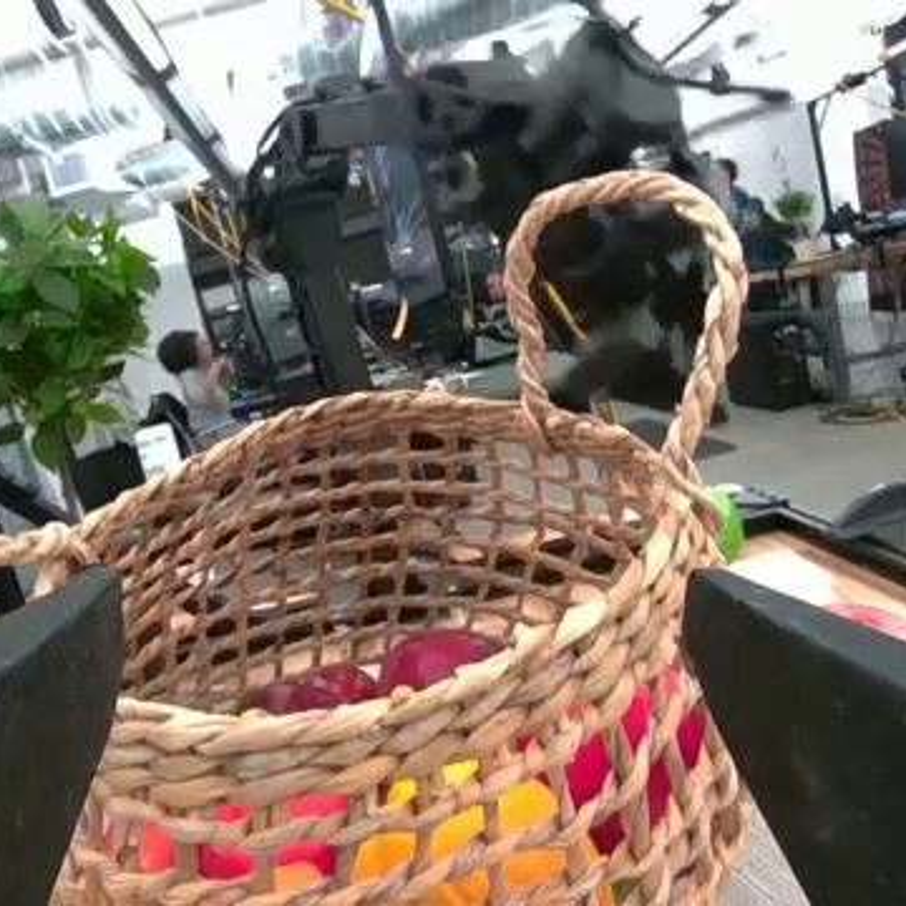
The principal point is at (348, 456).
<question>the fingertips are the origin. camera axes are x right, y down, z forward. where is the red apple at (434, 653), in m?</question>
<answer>(0.042, 0.094, 0.363)</answer>
